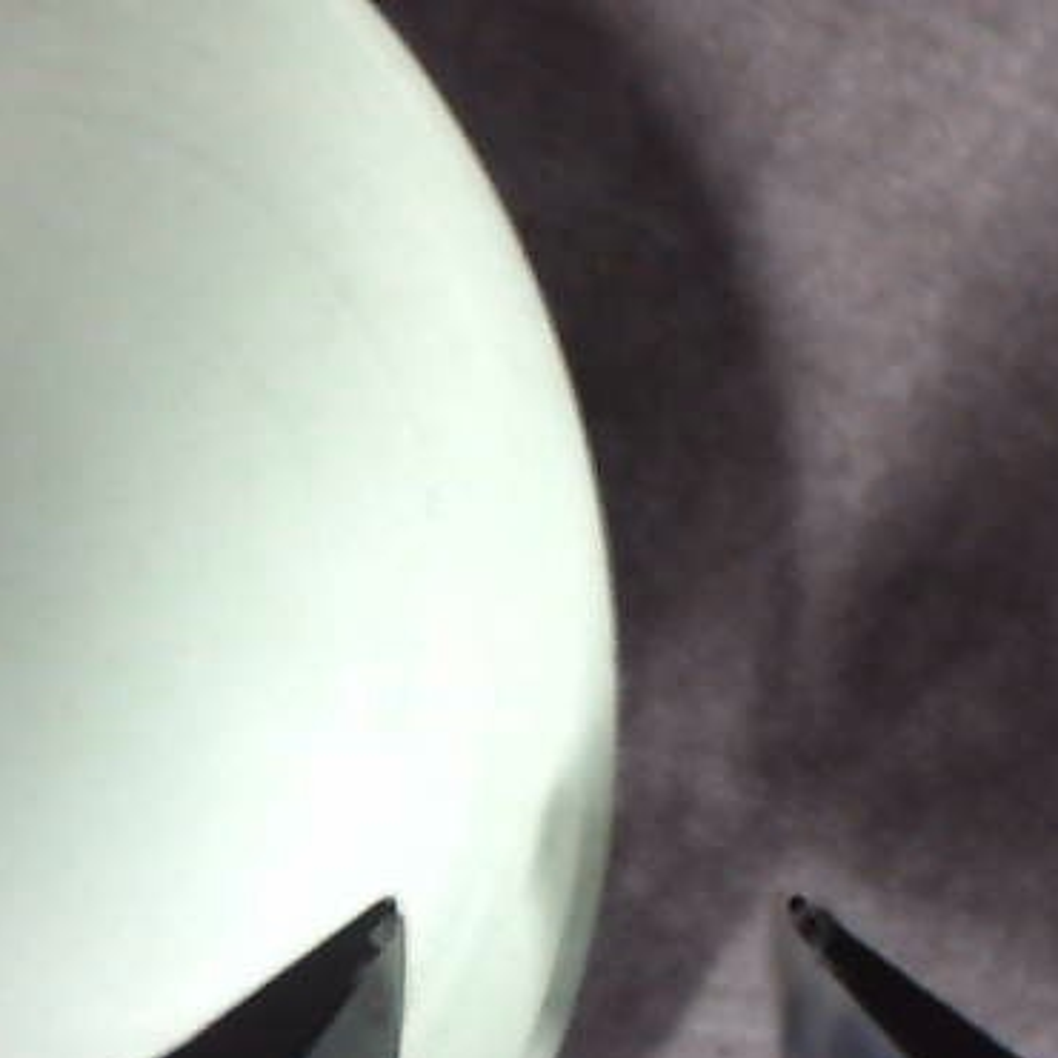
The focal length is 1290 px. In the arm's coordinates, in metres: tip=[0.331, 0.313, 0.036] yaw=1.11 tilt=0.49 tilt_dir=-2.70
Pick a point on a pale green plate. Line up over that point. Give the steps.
Pale green plate: pixel (41, 573)
Where the gripper would land: (677, 887)
Error right in the picture ~ -0.092 m
Error up in the picture ~ 0.036 m
Picture right, in the arm's axes = (cos(yaw), sin(yaw)) = (cos(1.11), sin(1.11)) = (0.445, 0.896)
Picture up, in the arm's axes = (-sin(yaw), cos(yaw)) = (-0.896, 0.445)
Move = error right * picture right + error up * picture up = -0.092 * (0.445, 0.896) + 0.036 * (-0.896, 0.445) = (-0.073, -0.066) m
Goal = tip + move = (0.331, 0.313) + (-0.073, -0.066) = (0.258, 0.247) m
Distance to move = sqrt((-0.073)**2 + (-0.066)**2) = 0.098 m
Lined up before moving (within 0.02 m)? 0.098 >= 0.02, so no
